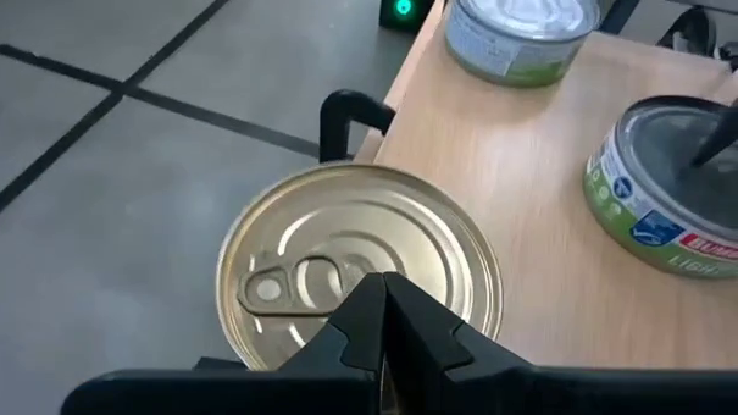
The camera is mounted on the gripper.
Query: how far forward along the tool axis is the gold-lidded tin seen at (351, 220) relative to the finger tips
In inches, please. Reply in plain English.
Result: The gold-lidded tin seen at (351, 220): 1.8 inches.
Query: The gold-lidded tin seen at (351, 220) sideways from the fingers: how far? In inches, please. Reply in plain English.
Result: My estimate is 0.4 inches to the left.
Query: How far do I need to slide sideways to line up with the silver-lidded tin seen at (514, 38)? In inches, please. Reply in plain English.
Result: For the silver-lidded tin seen at (514, 38): 3.0 inches to the right.
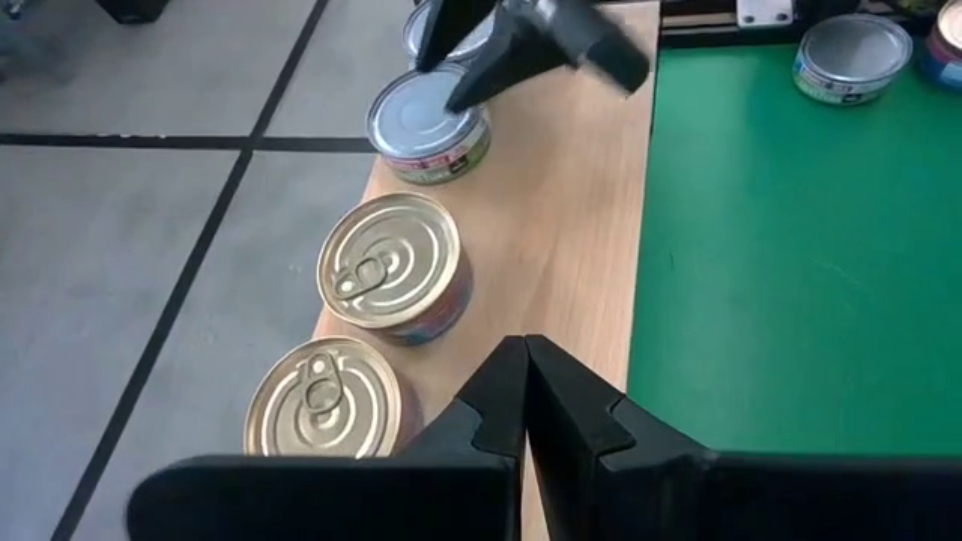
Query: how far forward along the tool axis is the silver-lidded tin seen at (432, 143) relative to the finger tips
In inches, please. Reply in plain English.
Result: The silver-lidded tin seen at (432, 143): 8.6 inches.
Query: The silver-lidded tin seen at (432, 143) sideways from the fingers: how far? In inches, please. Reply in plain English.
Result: My estimate is 1.7 inches to the left.
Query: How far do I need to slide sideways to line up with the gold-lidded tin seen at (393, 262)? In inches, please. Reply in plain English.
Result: For the gold-lidded tin seen at (393, 262): 2.4 inches to the left.
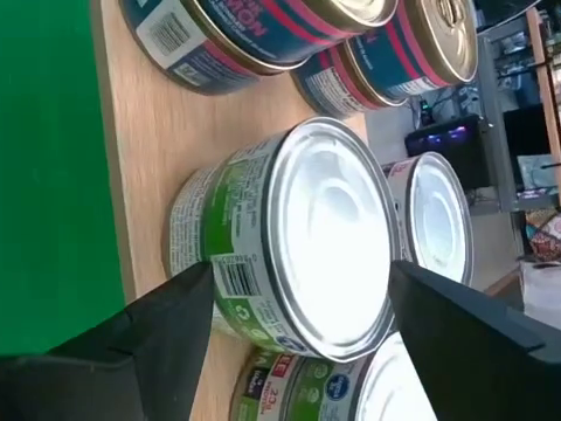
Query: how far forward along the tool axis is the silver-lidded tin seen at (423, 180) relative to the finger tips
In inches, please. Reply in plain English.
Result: The silver-lidded tin seen at (423, 180): 3.7 inches.
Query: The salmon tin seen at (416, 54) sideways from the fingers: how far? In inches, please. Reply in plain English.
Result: My estimate is 2.3 inches to the right.
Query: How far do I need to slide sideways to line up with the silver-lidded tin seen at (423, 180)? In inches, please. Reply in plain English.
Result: For the silver-lidded tin seen at (423, 180): 2.7 inches to the right.
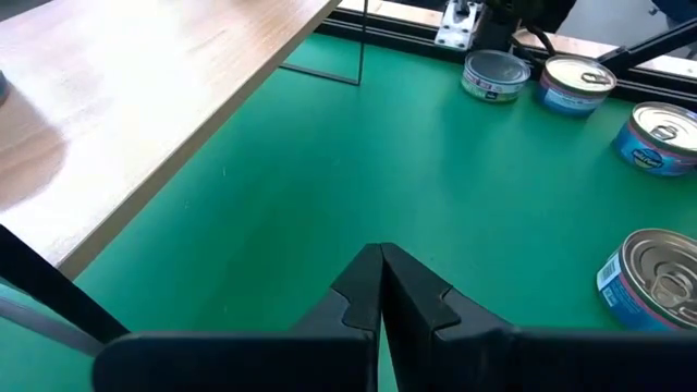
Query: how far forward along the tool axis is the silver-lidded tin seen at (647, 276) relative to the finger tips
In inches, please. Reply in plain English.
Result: The silver-lidded tin seen at (647, 276): 5.2 inches.
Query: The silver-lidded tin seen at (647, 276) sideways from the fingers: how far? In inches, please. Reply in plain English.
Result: My estimate is 8.4 inches to the right.
